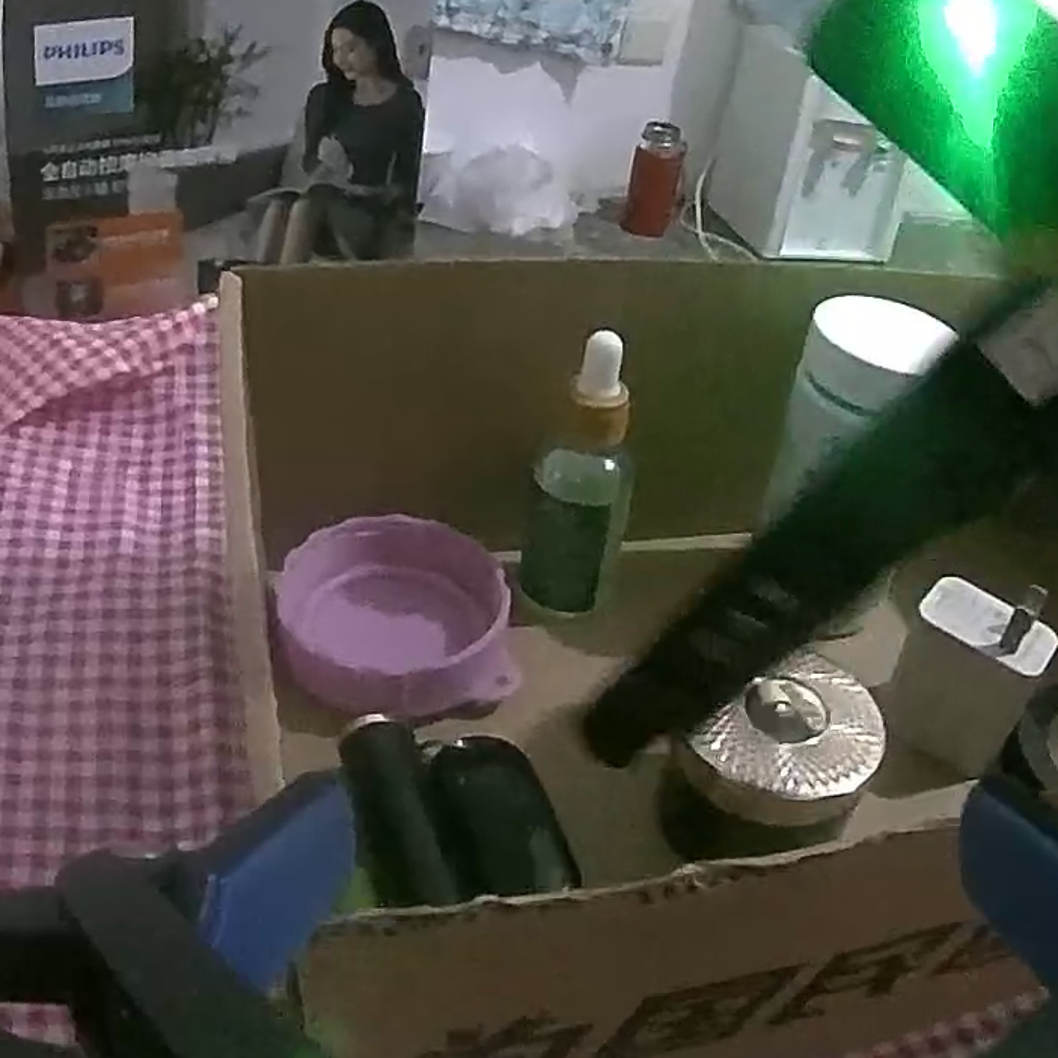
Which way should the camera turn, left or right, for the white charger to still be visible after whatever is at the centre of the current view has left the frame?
right

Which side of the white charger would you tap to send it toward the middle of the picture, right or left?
right

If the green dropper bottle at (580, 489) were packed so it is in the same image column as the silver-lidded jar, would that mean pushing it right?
yes

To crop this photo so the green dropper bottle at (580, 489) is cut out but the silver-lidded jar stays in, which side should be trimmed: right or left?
left

